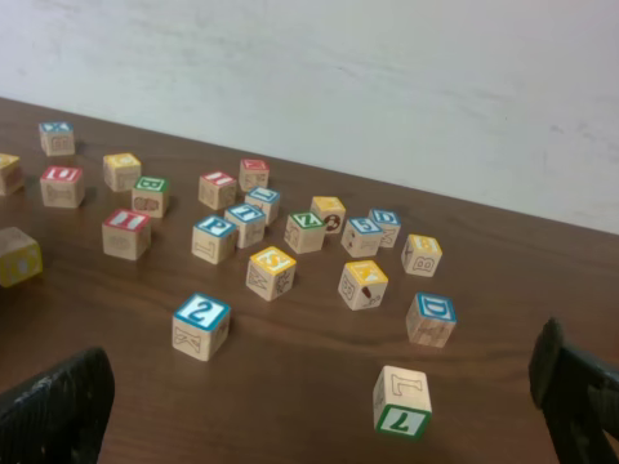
Prompt: Find the distance between the surface at (422, 338) and the camera.
Response: 34.5 cm

Prompt: What's the distance to the surface at (268, 428) from the camera position?
Response: 26.0 cm

Prompt: I want to know how far the surface at (56, 337) is from the camera.
Response: 28.7 cm

Prompt: How far away does the surface at (277, 280) sit from the point where this was shot?
Response: 35.1 cm

